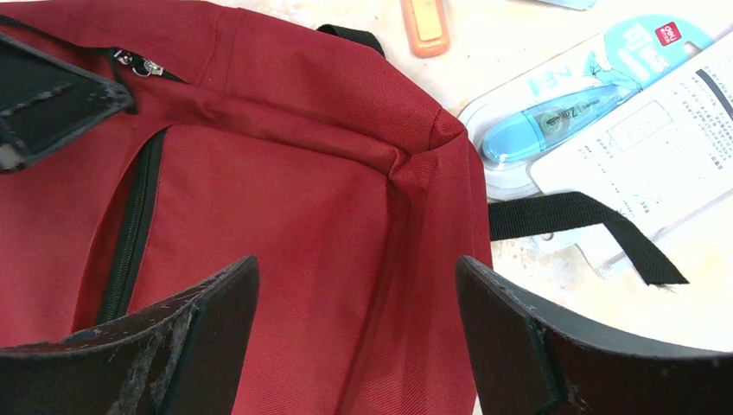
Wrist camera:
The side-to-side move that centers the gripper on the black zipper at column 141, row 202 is 13.5 centimeters left.
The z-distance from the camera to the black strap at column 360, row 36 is 24.3 centimeters.
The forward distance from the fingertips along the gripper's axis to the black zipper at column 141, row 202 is 7.1 centimeters.
